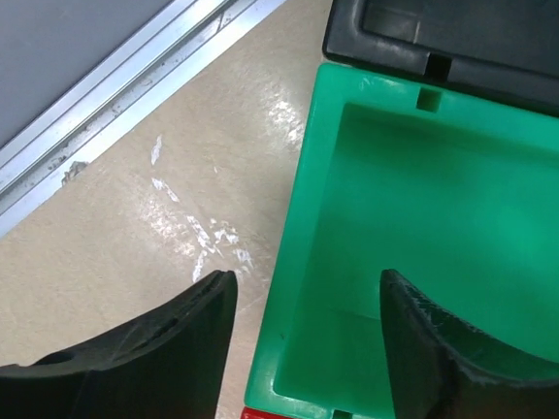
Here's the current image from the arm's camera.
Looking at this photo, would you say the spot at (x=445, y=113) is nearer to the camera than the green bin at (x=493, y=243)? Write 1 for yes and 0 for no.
1

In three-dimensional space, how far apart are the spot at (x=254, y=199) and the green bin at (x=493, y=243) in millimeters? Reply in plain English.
I'd say 125 millimetres.

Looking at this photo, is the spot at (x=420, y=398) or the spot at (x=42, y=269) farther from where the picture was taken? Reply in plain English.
The more distant is the spot at (x=42, y=269).

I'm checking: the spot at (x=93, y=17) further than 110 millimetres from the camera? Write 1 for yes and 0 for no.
1

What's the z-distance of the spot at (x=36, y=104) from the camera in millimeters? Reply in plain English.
It's about 237 millimetres away.

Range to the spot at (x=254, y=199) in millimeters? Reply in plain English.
Close to 216 millimetres.

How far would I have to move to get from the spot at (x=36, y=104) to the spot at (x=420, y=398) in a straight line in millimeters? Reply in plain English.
Around 240 millimetres.

